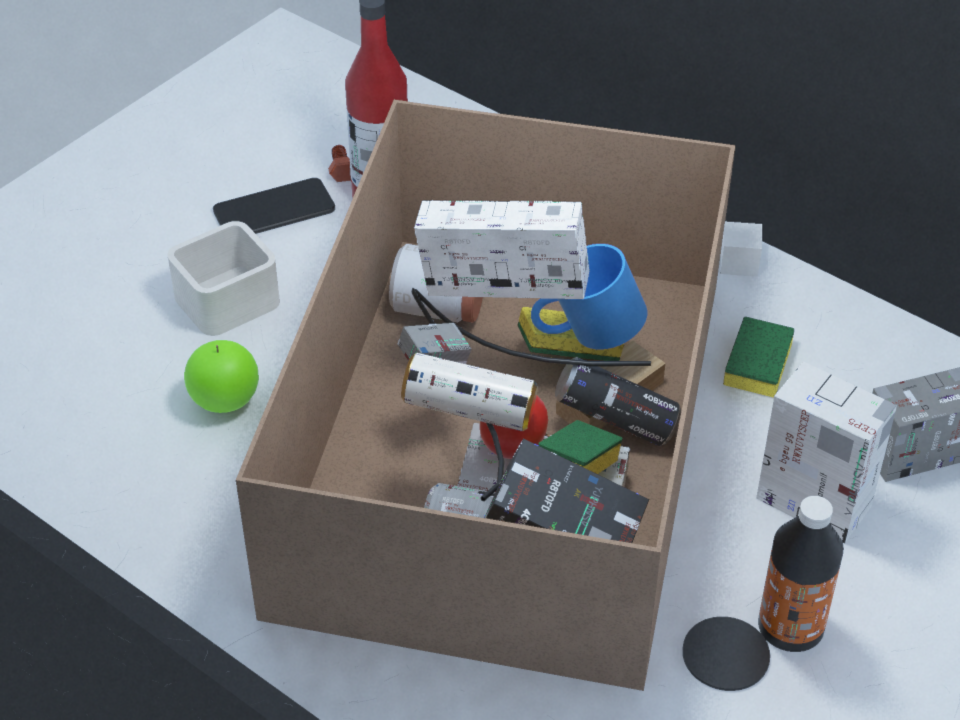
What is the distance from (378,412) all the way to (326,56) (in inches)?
27.56

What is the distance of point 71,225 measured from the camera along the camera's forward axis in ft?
7.263

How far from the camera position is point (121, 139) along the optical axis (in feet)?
7.669

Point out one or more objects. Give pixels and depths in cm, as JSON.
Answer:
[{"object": "block", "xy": [741, 249], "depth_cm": 212.0}, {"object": "can", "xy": [618, 402], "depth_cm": 190.0}]

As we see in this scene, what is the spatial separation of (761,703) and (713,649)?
0.244 feet

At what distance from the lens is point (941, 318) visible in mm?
2343

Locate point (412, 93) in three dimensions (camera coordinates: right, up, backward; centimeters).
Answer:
(-9.3, 36.9, -241.0)

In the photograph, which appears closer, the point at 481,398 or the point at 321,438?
the point at 481,398

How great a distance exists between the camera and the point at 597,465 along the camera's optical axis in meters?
1.811

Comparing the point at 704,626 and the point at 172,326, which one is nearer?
the point at 704,626

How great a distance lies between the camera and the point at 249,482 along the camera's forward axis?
1.624 m

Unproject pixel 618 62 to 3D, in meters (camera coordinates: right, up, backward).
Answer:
(0.196, 0.420, -2.457)

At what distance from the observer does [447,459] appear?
1.933m

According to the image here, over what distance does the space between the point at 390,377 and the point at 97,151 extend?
585mm

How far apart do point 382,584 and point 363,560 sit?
0.037 meters

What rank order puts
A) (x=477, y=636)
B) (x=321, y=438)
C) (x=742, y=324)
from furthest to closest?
(x=742, y=324) → (x=321, y=438) → (x=477, y=636)

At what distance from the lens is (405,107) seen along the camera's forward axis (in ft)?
6.681

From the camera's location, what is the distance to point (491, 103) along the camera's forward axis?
2684 millimetres
